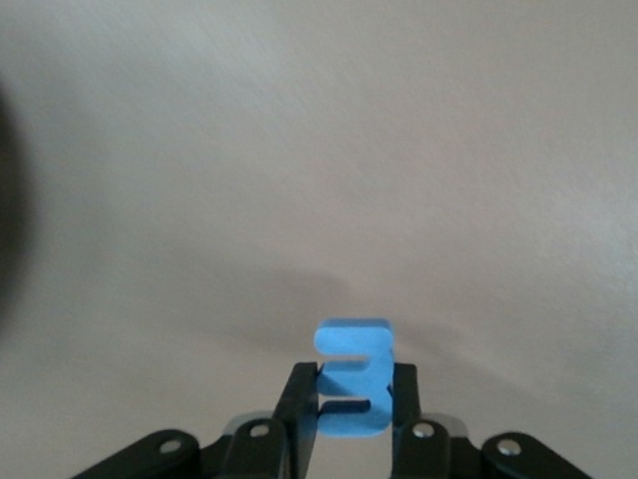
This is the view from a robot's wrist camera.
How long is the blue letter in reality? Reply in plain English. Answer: At full length, the blue letter measures close to 0.036 m.
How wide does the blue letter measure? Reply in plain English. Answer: The blue letter measures 0.023 m across.
